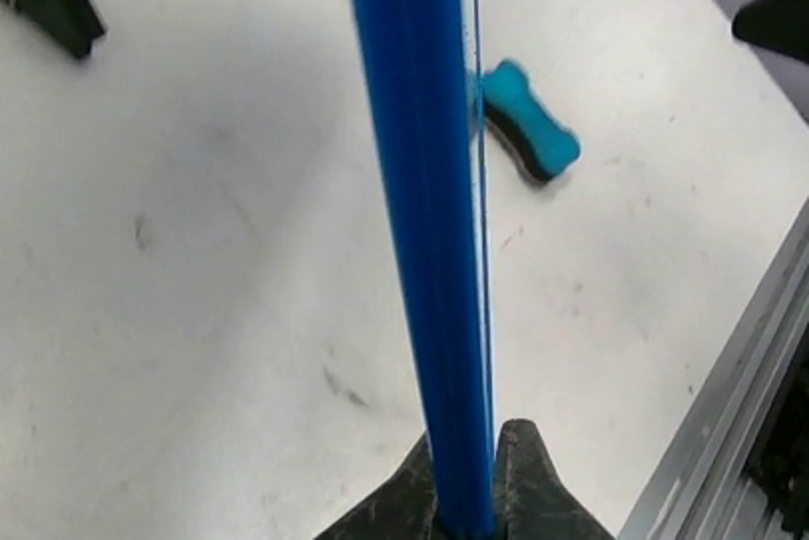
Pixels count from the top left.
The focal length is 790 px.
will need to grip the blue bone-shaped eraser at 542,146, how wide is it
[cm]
3.2 centimetres

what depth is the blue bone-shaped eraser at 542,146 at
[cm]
45.5 centimetres

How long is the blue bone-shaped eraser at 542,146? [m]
0.070 metres

